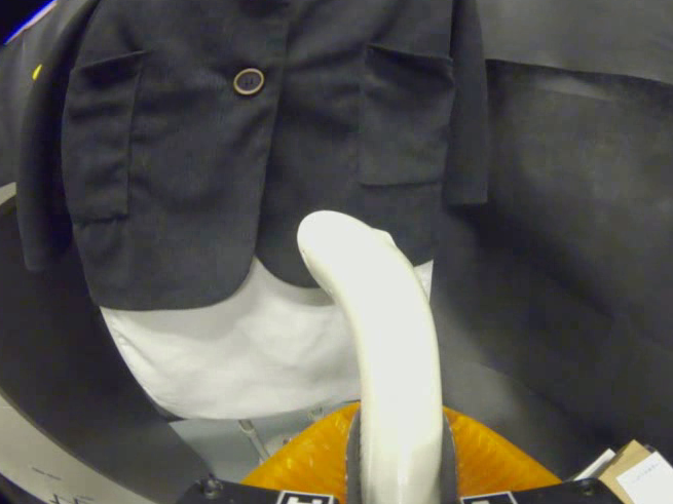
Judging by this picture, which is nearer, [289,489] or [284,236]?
[289,489]

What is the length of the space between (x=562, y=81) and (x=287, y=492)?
509 mm

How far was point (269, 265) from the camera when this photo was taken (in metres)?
0.239

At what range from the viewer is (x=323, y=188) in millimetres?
234

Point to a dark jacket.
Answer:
(254, 108)

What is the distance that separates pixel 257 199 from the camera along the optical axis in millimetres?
219

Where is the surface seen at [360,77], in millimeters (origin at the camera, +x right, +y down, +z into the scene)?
(9, -145, 208)

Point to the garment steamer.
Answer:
(383, 333)

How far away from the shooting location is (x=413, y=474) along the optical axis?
75 mm

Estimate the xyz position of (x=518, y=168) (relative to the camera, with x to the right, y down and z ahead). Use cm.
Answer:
(24.4, -13.9, 39.5)

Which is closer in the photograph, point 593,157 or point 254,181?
point 254,181

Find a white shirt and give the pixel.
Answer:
[233, 353]

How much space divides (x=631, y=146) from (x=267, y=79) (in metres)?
0.388

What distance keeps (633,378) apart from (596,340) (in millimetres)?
93

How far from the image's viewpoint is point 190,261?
208mm

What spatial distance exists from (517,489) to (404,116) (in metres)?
0.262

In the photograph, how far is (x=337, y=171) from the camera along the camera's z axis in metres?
0.233

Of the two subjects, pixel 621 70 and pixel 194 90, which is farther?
pixel 621 70

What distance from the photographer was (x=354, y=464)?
0.084m

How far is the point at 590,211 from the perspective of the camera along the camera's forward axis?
0.331 meters
